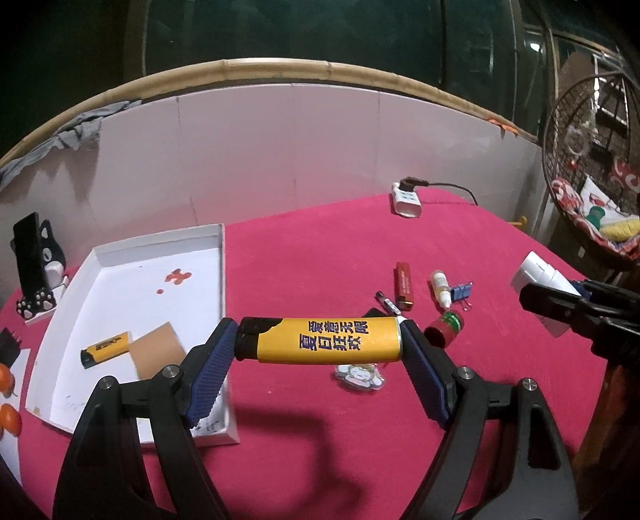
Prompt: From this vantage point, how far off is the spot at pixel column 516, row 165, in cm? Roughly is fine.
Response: 86 centimetres.

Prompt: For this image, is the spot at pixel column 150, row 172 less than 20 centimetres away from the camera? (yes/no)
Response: No.

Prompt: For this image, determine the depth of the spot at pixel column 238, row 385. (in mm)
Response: 191 millimetres.

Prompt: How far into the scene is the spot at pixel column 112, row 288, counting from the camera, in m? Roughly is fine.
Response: 0.27 metres.

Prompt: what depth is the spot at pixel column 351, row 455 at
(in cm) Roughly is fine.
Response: 14 centimetres.

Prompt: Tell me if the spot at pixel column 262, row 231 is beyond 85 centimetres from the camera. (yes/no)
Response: No.

